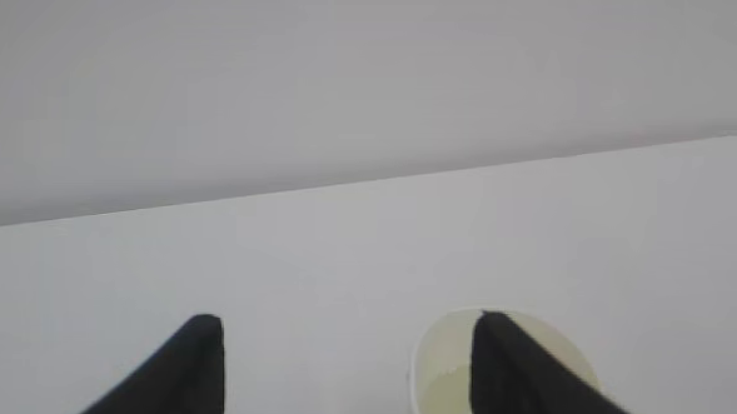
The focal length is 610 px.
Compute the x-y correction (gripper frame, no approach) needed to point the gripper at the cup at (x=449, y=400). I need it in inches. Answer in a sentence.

In the gripper frame, pointing the fingers straight at the cup at (x=449, y=400) calls for a shift of 1.6 in to the right and 3.3 in down.

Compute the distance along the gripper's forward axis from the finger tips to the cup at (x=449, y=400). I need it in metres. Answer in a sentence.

The approach depth from the fingertips to the cup at (x=449, y=400) is about 0.092 m.

